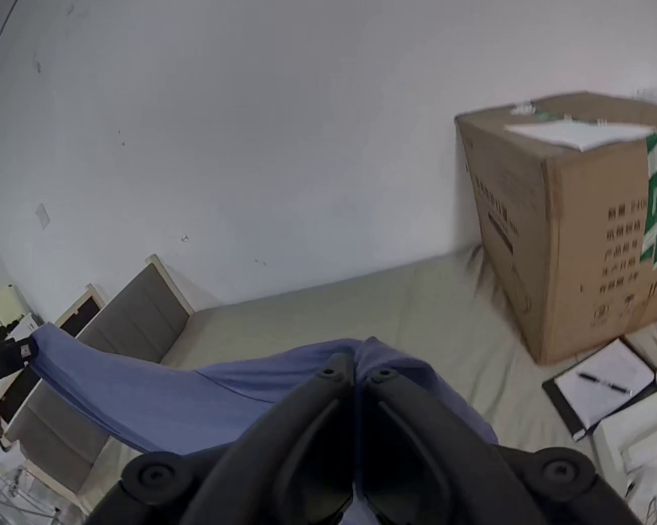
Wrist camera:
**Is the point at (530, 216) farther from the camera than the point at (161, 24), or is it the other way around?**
The point at (161, 24) sits farther back.

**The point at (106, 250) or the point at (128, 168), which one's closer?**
The point at (128, 168), it seems.

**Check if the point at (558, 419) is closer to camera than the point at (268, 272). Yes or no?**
yes

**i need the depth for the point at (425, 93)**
I'd say 79.1 cm.

